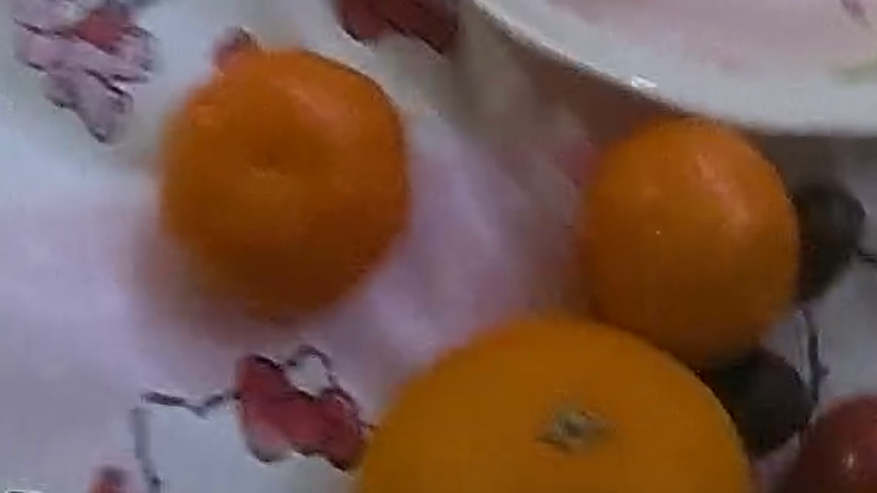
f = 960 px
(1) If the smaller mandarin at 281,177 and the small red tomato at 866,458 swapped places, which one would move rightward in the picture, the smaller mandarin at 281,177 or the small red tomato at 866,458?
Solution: The smaller mandarin
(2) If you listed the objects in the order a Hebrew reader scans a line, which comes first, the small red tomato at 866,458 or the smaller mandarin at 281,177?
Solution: The small red tomato
